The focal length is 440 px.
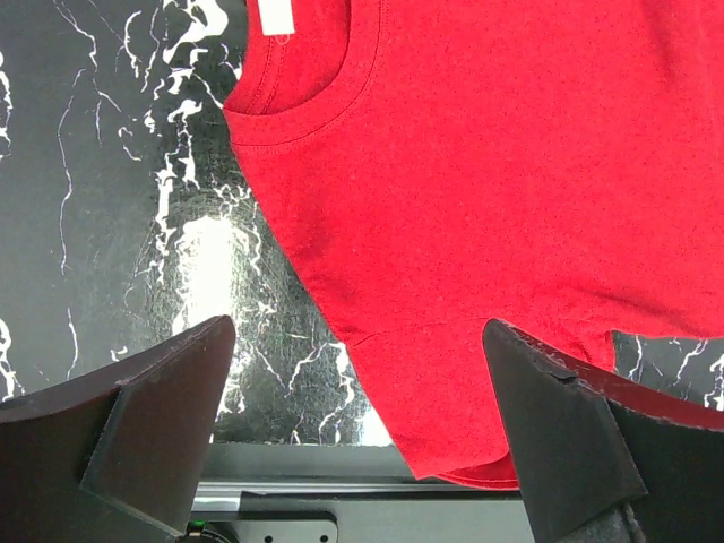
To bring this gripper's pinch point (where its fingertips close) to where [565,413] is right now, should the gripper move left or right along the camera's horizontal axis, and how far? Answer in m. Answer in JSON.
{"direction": "right", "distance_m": 0.045}

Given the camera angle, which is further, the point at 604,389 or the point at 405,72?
the point at 405,72

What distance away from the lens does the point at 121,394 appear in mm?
83

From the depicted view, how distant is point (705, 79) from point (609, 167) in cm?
9.9

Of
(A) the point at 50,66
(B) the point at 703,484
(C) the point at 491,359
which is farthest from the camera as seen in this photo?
(A) the point at 50,66

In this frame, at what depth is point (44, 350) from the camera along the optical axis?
0.288m

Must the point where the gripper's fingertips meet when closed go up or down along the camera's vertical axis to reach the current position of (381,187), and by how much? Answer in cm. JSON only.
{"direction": "up", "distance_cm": 8.0}

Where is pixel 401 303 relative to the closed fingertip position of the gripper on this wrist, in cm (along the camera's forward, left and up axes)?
(15.9, -2.8, 0.0)

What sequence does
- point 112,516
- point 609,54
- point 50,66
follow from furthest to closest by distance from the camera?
point 609,54
point 50,66
point 112,516

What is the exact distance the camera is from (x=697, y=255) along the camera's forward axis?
0.341 m

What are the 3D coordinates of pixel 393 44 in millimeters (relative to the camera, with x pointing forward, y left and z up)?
(294, -20, 155)

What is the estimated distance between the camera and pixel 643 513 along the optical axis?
0.069 m

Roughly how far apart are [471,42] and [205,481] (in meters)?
0.369

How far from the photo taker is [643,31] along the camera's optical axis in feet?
1.038

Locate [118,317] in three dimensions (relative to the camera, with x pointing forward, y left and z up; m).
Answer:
(0.292, 0.164, -0.028)

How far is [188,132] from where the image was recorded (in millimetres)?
286

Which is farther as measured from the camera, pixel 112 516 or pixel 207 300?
pixel 207 300

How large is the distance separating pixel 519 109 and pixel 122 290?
0.301 metres

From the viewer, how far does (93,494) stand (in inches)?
2.92

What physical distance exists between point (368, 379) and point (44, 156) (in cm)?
25.6

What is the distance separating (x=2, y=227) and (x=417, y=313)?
0.276 meters

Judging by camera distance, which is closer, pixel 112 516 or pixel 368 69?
pixel 112 516

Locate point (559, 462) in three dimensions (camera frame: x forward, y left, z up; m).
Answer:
(0.096, -0.043, -0.041)

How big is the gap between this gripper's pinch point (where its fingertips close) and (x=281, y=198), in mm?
164

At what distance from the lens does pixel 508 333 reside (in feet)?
0.435

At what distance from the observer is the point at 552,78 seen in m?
0.313

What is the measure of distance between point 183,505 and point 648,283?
1.154 ft
